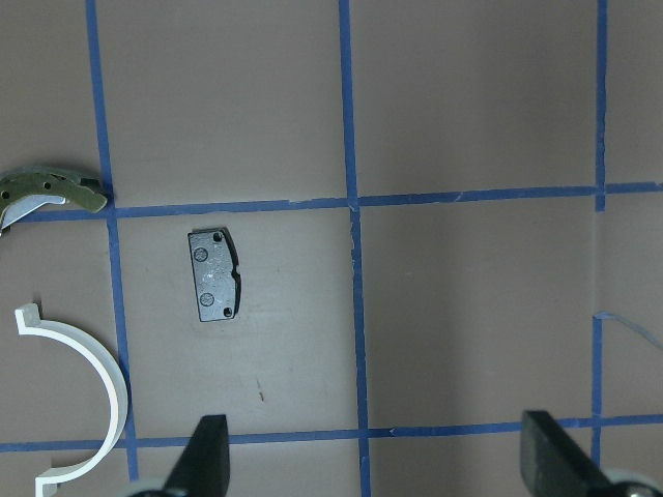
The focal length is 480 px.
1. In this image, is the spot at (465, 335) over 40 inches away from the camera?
no
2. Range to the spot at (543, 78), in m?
0.462 meters
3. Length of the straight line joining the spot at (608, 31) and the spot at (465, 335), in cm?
32.4 centimeters
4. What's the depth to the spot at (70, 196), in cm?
45.3 centimeters
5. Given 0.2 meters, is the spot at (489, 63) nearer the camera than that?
no
